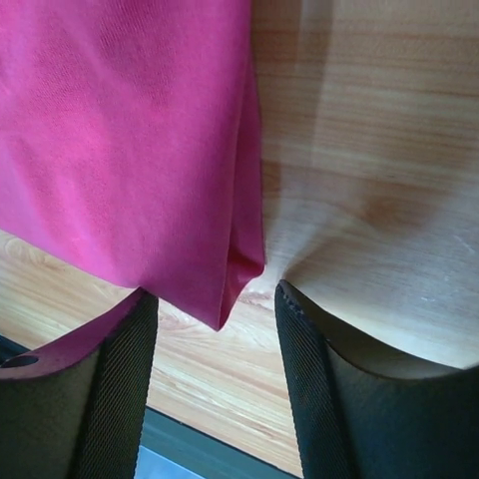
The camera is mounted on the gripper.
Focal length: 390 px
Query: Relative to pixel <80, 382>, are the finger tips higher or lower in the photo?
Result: higher
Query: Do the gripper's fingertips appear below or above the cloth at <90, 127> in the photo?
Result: below
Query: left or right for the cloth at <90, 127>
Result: left
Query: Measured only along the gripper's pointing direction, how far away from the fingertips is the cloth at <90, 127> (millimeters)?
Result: 23
